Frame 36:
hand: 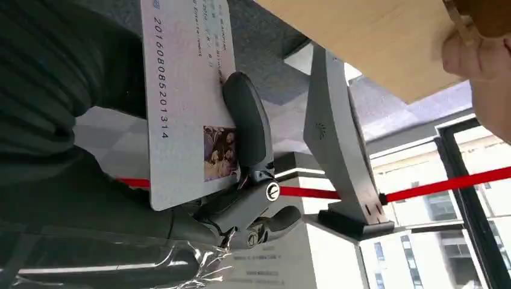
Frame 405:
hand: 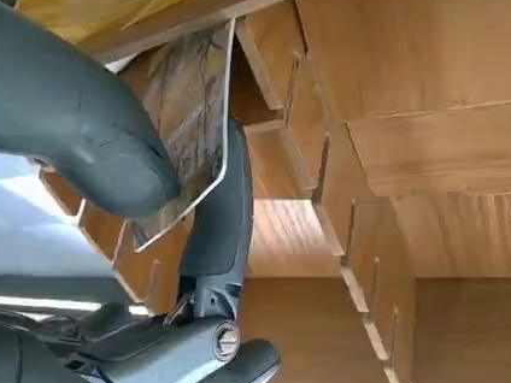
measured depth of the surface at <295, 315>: 0.9ft.
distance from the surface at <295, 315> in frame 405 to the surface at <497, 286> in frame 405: 0.3ft.
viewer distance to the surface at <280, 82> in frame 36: 5.8ft.
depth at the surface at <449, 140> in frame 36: 9.5ft.
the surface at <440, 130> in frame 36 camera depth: 9.5ft.
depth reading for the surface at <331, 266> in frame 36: 9.4ft.
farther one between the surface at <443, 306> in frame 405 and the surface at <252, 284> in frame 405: The surface at <252, 284> in frame 405.
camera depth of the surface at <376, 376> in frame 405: 0.8ft.
